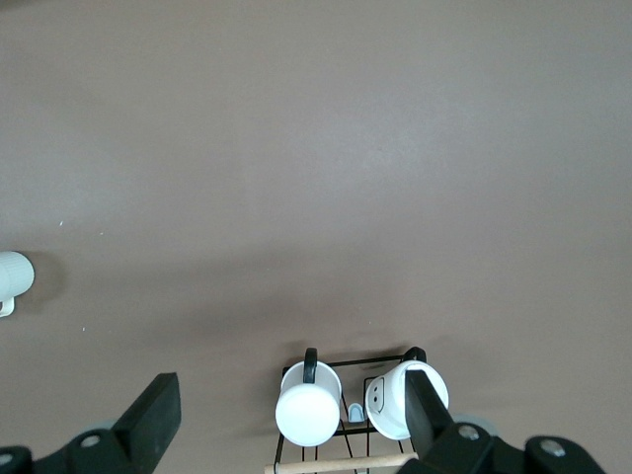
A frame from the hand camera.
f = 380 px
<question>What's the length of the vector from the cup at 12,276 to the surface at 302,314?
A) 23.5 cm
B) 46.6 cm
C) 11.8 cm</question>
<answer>B</answer>
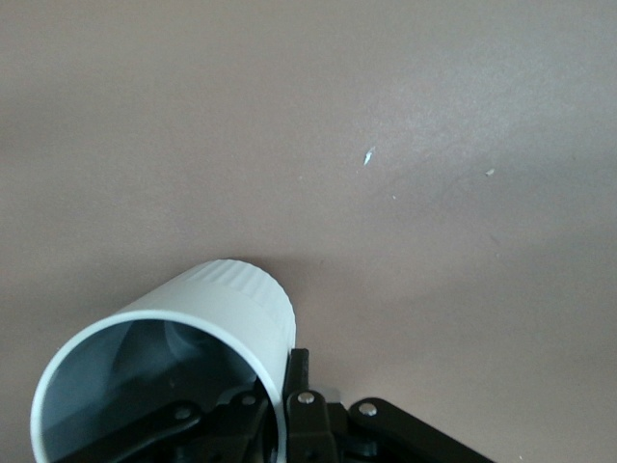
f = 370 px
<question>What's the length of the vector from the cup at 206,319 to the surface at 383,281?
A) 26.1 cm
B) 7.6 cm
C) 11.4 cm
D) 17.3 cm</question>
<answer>C</answer>
